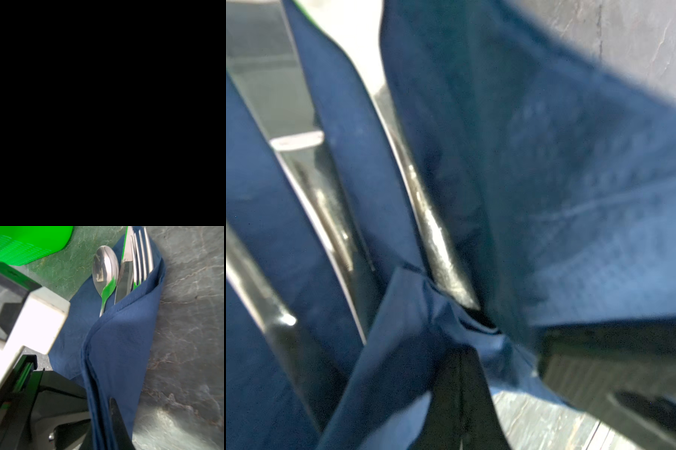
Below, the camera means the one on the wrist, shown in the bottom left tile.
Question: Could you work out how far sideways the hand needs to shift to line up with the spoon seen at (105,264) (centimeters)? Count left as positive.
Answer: -0.1

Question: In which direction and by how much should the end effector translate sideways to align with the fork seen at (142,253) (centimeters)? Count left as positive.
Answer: -3.5

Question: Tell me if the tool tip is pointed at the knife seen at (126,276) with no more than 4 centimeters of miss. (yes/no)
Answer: no

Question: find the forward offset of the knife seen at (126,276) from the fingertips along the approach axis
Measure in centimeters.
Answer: 7.3

